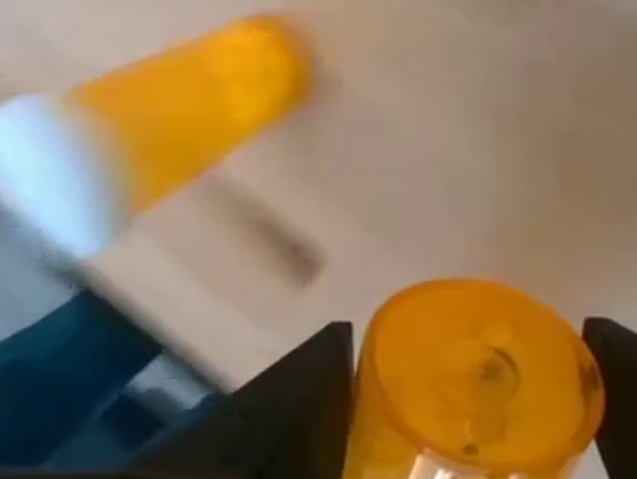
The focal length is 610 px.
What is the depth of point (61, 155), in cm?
8.7
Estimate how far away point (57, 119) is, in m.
0.087
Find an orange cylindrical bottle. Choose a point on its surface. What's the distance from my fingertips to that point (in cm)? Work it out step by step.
Where the fingertips would meet: at (464, 342), depth: about 10.9 cm
Orange cylindrical bottle: at (472, 406), depth: about 9.2 cm
Ahead = object depth - fingertip depth = 9.2 - 10.9 = -1.7 cm
Right of the fingertips: about -0.1 cm
Down from the fingertips: about 0.7 cm
Straight-line distance = sqrt(ahead^2 + right^2 + down^2) = sqrt((-1.7)^2 + (-0.1)^2 + 0.7^2) = 1.8 cm
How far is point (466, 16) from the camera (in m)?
0.112
